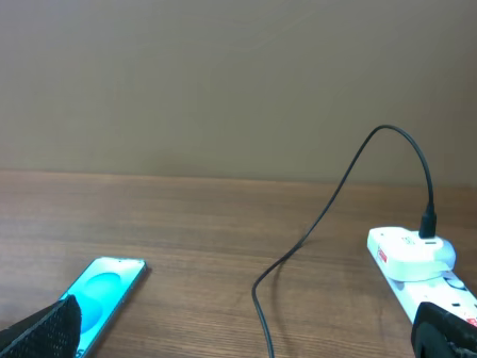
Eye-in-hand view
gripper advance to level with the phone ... 22.3 centimeters.
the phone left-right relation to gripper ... Left.
